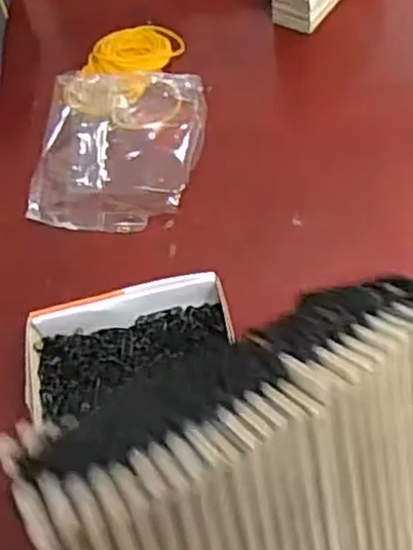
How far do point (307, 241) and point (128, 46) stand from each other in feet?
0.673

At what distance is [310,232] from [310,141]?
7.6 centimetres

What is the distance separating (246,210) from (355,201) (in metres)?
0.066

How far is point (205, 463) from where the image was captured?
0.525ft

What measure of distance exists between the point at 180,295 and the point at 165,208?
0.079 meters

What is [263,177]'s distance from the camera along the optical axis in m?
0.440

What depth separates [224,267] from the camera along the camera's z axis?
402 millimetres

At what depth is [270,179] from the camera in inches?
17.26

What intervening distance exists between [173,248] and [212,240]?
0.023 meters

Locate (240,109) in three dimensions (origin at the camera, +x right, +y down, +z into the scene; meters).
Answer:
(0.025, -0.118, 0.503)

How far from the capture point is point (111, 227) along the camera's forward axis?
429 mm

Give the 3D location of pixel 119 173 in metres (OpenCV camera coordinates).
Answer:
(-0.050, -0.059, 0.421)

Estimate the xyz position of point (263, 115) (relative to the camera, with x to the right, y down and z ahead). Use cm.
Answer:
(4.0, -11.0, 49.0)

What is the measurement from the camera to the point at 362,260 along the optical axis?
1.309 ft

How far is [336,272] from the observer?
1.296ft

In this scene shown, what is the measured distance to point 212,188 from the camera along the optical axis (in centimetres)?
43.7

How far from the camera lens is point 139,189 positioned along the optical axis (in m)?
0.425
